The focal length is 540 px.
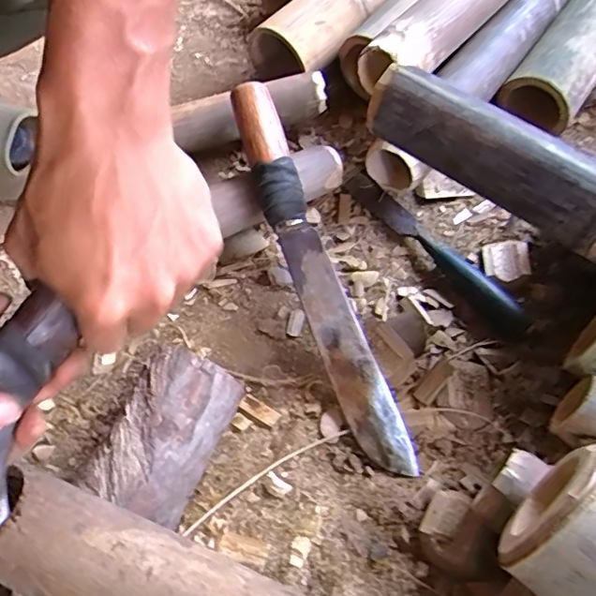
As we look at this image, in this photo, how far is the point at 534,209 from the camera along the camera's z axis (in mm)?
363

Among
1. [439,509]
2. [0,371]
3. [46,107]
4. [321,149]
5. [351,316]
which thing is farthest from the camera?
[321,149]

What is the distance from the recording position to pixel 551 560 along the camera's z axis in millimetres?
243

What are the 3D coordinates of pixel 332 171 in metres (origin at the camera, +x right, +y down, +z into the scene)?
(0.032, -0.117, 0.502)

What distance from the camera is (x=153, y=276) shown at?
0.25 meters

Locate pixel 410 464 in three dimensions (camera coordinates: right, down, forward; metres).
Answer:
(0.083, 0.123, 0.398)

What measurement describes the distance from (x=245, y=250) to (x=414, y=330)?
165 millimetres

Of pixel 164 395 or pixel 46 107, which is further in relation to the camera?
pixel 164 395

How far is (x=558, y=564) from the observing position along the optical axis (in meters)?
0.24

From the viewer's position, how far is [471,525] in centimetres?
36.5

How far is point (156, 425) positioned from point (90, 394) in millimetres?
97

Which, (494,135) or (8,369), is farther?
(494,135)

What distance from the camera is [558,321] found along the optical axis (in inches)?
18.57

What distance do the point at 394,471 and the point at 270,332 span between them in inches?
5.92

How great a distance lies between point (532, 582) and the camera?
258mm

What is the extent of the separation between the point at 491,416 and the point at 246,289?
22.6 cm

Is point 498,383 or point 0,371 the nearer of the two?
point 0,371

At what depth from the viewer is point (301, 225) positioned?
0.44 metres

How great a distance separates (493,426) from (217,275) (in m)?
0.26

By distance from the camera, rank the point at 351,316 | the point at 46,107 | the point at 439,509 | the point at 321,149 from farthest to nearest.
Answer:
1. the point at 321,149
2. the point at 351,316
3. the point at 439,509
4. the point at 46,107

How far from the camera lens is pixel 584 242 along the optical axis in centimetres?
35.5

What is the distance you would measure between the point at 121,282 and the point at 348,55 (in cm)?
43.4

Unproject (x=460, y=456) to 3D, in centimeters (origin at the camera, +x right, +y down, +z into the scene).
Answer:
(12.2, 11.9, 40.4)
